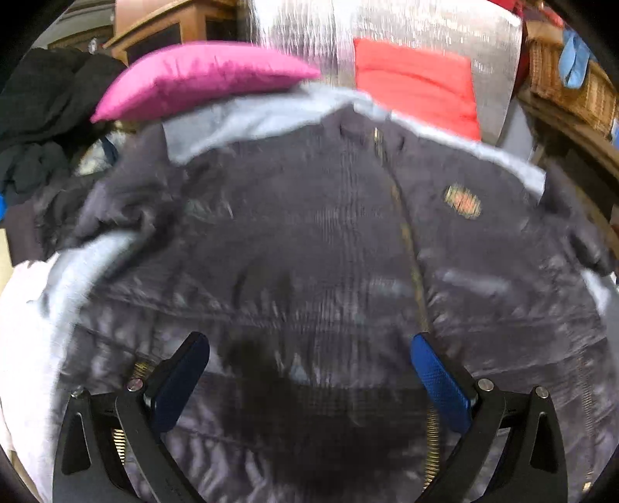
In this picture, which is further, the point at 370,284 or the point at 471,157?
the point at 471,157

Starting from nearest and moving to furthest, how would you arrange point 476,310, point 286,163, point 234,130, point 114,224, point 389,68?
point 476,310 → point 114,224 → point 286,163 → point 234,130 → point 389,68

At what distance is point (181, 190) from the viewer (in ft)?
0.655

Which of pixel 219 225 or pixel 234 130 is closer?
pixel 219 225

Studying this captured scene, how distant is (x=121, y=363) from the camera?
101 mm

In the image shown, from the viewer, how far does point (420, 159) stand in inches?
10.49

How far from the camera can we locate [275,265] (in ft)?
0.493

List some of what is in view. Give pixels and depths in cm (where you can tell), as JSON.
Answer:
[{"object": "woven wicker basket", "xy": [573, 93]}, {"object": "plump magenta cushion", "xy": [201, 77], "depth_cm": 25.7}]

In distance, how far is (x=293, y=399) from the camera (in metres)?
0.097

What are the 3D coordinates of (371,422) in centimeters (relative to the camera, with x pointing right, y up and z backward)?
(2.9, -7.2, -8.8)

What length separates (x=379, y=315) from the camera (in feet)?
0.411

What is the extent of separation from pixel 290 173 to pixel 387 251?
0.443 ft

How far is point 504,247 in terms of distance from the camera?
0.161m

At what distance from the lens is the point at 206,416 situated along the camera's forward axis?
0.089 metres

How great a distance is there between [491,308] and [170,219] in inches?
10.21

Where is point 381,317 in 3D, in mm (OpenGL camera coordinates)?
(40, -29, -124)

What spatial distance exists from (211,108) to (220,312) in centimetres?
38.5

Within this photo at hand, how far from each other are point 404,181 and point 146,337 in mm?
264
